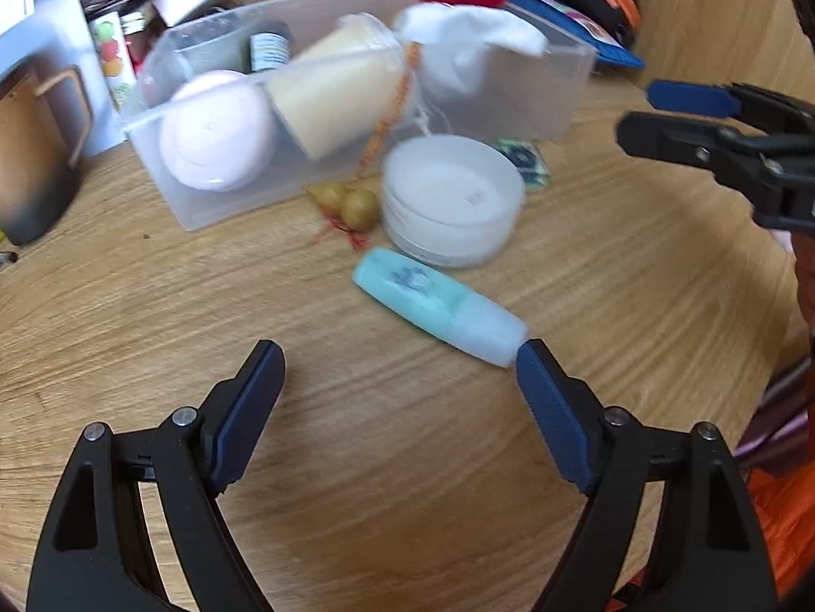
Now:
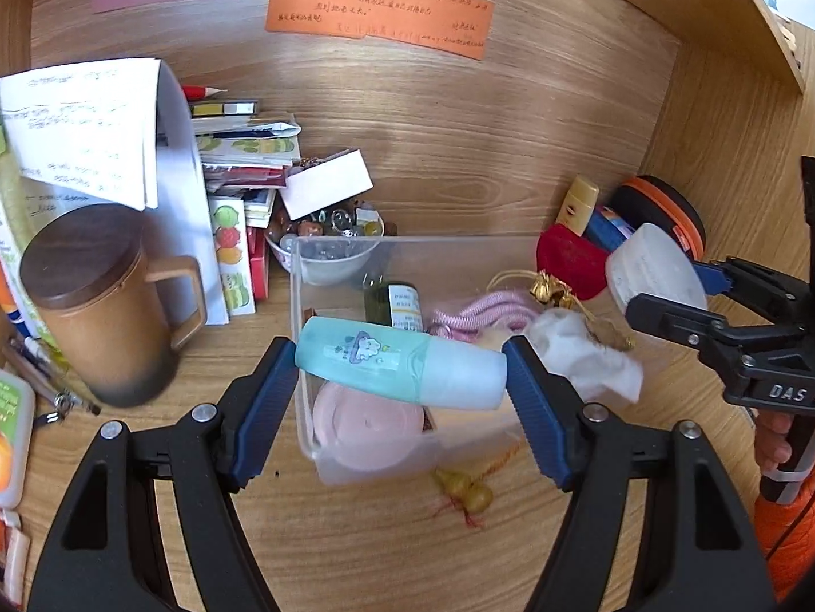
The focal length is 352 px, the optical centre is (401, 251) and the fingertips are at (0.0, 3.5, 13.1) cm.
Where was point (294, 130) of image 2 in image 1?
out of view
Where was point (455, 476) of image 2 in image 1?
[327, 184]
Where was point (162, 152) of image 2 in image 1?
out of view
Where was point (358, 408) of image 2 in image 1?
[199, 115]
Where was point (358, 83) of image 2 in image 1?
out of view
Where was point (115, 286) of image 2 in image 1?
[7, 96]
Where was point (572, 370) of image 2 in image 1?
[442, 36]
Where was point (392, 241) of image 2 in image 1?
[258, 7]
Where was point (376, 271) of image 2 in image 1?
[246, 36]
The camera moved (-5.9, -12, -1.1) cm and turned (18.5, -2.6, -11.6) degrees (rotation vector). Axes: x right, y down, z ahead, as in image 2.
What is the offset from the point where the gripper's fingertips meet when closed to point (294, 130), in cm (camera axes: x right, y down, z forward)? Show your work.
In image 1: out of view, so can't triangulate
Estimated depth ≈ 24.3 cm
Right of the camera ≈ -8.0 cm
Down from the camera ≈ -9.0 cm
Offset = (right, down, depth) - fingertips = (-8.0, -9.0, 24.3) - (0.0, 3.5, 13.1) = (-8.0, -12.5, 11.2) cm
Would the fingertips close on that exact spot? no
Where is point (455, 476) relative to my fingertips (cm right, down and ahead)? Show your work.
In image 1: (327, 184)
Lens distortion: too large to triangulate
Estimated depth ≈ 18.2 cm
Right of the camera ≈ 3.3 cm
Down from the camera ≈ 13.8 cm
Offset = (right, down, depth) - fingertips = (3.3, 13.8, 18.2) - (0.0, 3.5, 13.1) = (3.3, 10.3, 5.1) cm
Would the fingertips close on that exact spot? no
